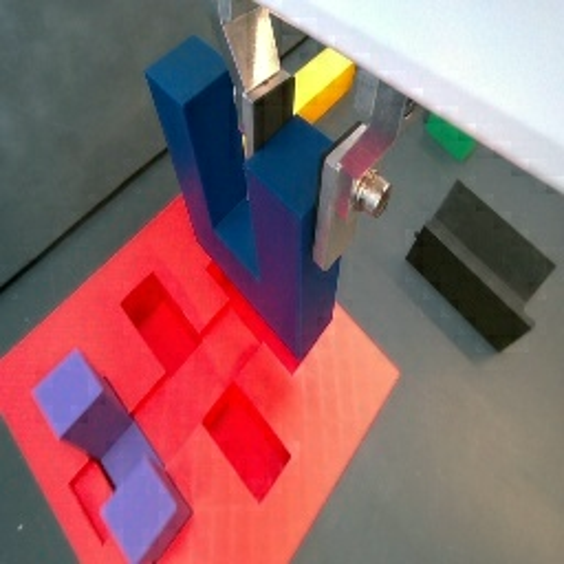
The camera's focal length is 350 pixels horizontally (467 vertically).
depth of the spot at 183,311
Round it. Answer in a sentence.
That's 29 cm.

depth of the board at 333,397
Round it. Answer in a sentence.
That's 27 cm.

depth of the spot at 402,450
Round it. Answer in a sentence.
That's 31 cm.

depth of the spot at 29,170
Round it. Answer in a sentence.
That's 34 cm.

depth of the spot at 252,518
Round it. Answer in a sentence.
That's 24 cm.

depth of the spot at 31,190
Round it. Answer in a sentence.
That's 34 cm.

